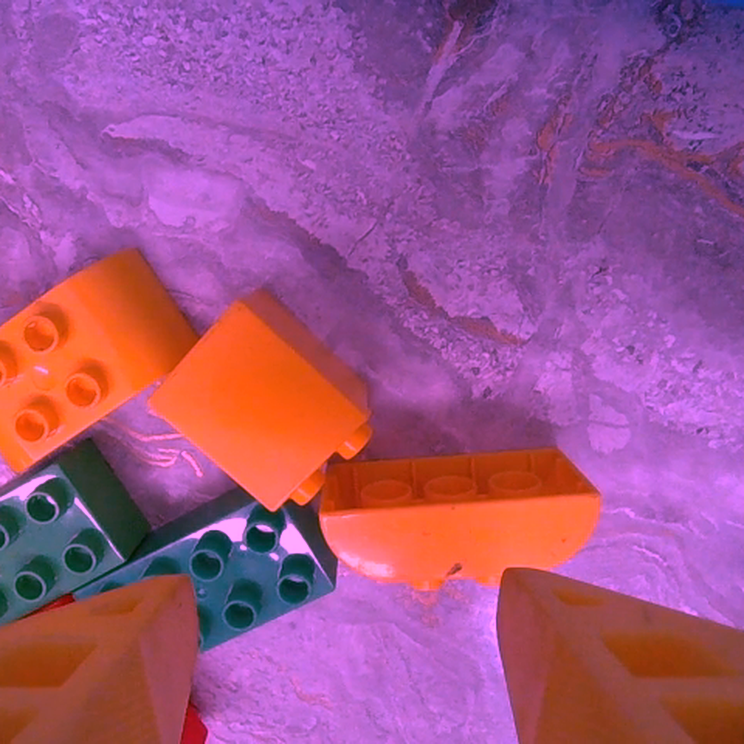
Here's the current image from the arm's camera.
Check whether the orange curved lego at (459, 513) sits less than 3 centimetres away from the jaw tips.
nope
